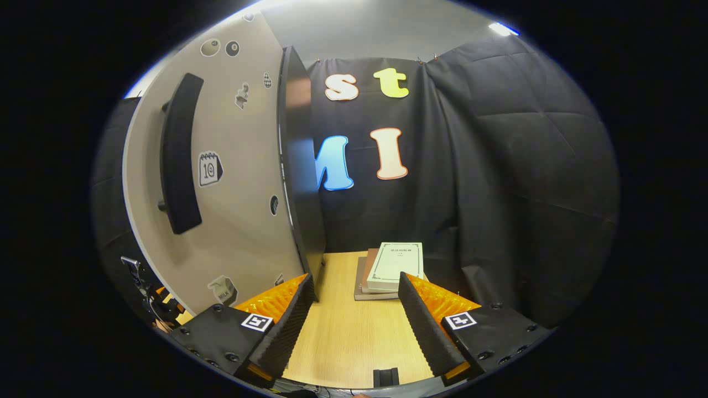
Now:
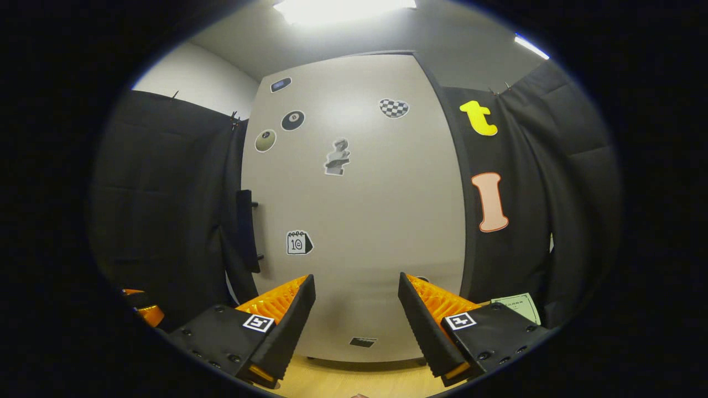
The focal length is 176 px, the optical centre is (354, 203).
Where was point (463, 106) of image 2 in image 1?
[377, 73]
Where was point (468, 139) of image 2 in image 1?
[372, 100]
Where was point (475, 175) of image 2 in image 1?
[375, 130]
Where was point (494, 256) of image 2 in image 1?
[399, 207]
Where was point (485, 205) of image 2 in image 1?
[383, 155]
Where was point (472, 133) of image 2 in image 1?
[379, 95]
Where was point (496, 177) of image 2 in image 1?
[397, 132]
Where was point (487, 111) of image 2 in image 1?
[402, 77]
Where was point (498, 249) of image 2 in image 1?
[402, 200]
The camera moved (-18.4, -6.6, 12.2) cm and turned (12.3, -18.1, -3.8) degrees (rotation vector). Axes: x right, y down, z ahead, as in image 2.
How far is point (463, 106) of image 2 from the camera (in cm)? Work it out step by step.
In image 1: (377, 73)
Lens distortion: too large to triangulate
Depth ≈ 70.8 cm
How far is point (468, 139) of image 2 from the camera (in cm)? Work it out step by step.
In image 1: (372, 100)
Lens distortion: too large to triangulate
Depth ≈ 69.3 cm
